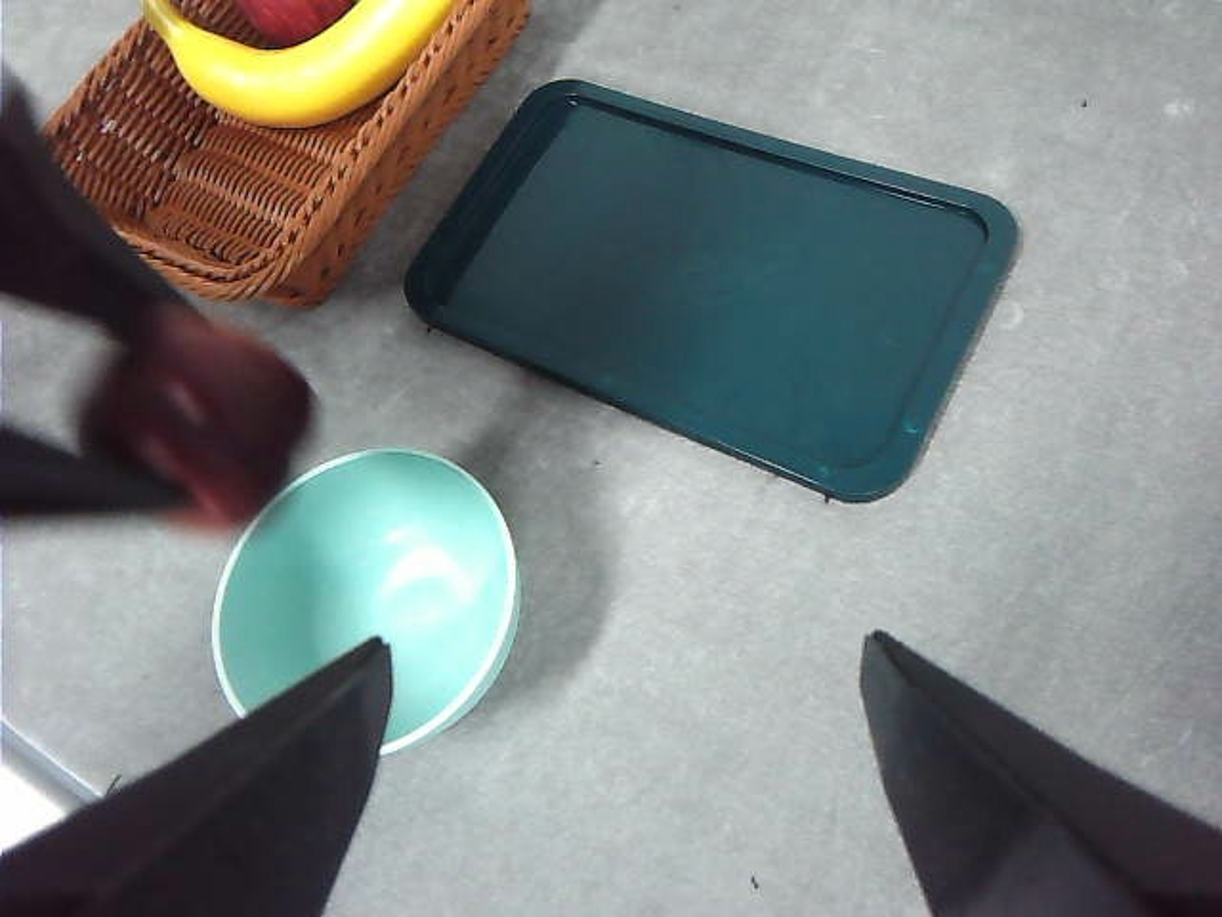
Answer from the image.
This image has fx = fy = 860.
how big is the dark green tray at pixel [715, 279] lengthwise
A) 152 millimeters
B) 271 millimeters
B
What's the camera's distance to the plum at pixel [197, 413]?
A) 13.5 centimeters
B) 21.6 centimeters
B
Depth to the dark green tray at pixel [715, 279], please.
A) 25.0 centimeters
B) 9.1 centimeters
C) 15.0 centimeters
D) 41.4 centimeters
D
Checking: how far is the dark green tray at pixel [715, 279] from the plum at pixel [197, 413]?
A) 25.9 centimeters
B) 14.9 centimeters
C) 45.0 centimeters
A
